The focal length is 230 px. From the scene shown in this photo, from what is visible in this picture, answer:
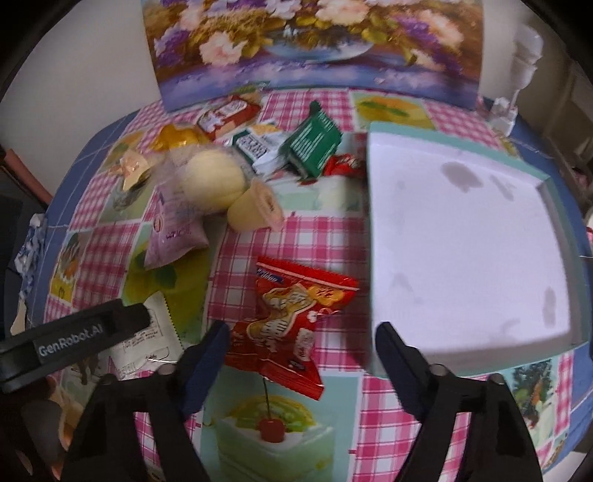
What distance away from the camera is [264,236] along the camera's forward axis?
0.635 feet

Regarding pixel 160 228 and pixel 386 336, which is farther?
pixel 160 228

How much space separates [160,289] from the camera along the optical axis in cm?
18.5

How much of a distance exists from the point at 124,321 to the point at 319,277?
11.9 cm

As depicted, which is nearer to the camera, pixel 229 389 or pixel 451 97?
pixel 229 389

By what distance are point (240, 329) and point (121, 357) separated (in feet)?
0.438

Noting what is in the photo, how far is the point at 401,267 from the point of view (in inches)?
6.55

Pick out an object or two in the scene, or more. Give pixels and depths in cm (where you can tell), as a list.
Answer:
- yellow jelly cup (256,208): 16.6 cm
- red snack packet (293,323): 11.5 cm
- red-white packet (228,115): 24.3 cm
- flower painting (315,48)

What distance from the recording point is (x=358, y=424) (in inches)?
4.95

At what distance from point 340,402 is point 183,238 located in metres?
0.175

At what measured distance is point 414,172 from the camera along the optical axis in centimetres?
20.1

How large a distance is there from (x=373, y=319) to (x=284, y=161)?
0.171 meters

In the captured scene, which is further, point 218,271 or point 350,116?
point 350,116

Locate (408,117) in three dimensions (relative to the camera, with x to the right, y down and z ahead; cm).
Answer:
(15.1, -20.0, 24.4)

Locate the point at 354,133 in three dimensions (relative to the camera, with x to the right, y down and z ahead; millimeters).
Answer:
(64, -153, 236)

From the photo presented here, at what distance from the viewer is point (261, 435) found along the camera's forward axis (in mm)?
129

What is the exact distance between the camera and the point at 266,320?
0.126m

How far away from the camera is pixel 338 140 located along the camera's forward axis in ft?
0.686
